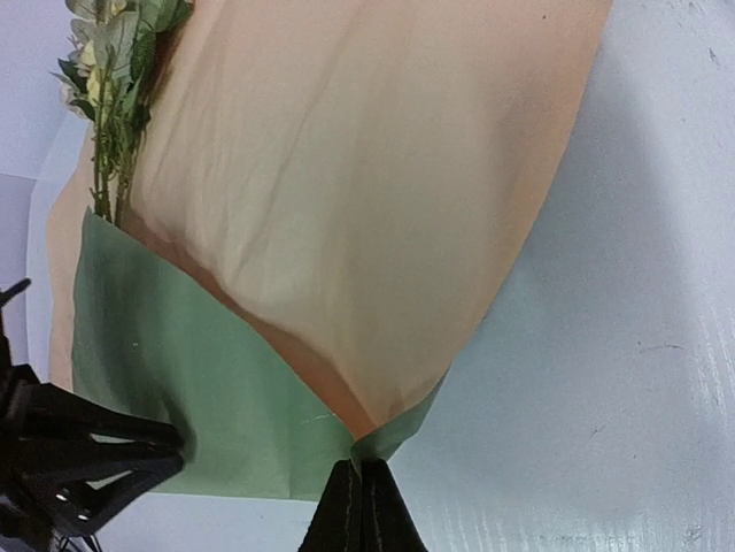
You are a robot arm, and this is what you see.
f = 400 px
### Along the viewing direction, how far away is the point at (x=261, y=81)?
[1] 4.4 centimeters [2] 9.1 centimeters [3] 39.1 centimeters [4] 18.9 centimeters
[4]

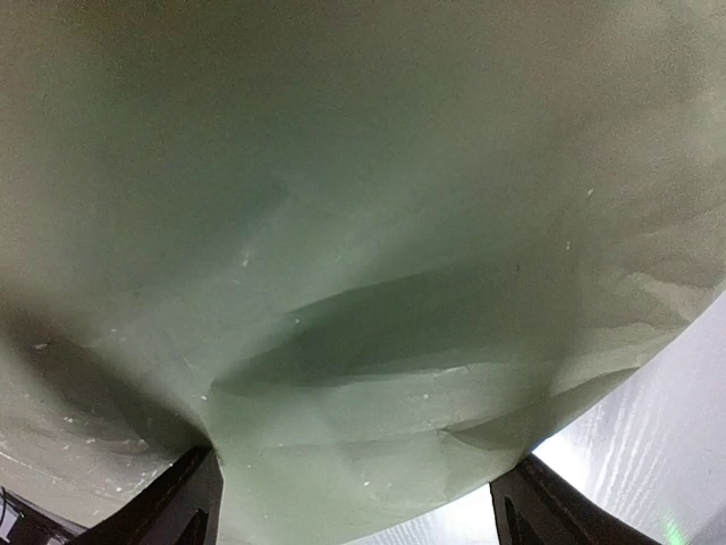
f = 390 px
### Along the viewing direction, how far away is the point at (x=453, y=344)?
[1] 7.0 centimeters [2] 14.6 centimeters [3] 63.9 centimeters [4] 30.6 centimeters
[1]

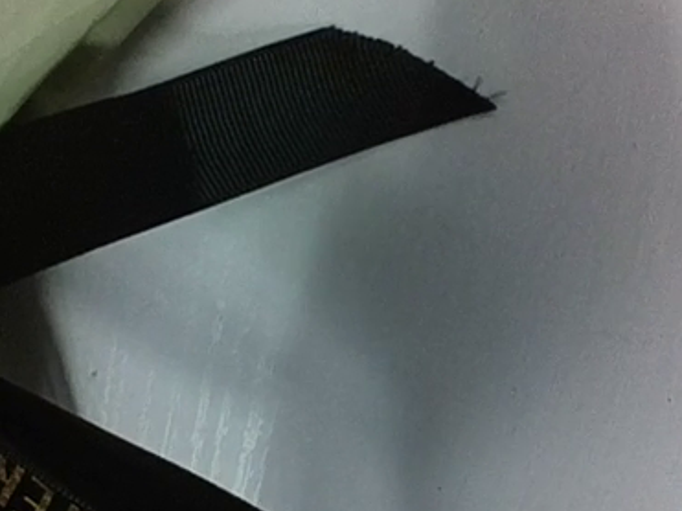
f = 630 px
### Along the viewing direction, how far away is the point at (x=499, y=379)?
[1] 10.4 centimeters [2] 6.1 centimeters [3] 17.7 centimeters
[1]

